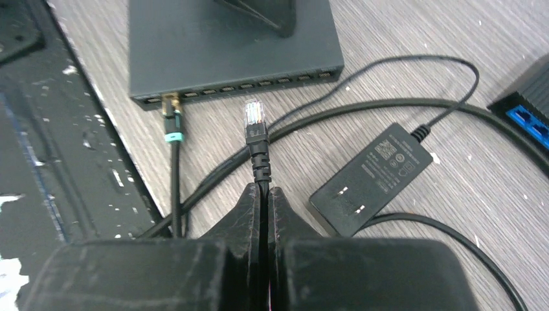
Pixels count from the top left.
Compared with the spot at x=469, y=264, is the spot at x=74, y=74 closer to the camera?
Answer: No
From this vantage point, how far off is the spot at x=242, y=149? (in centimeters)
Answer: About 20.9 cm.
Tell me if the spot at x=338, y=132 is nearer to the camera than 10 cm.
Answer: No
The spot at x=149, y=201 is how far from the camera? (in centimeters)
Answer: It's 20.5 cm away.
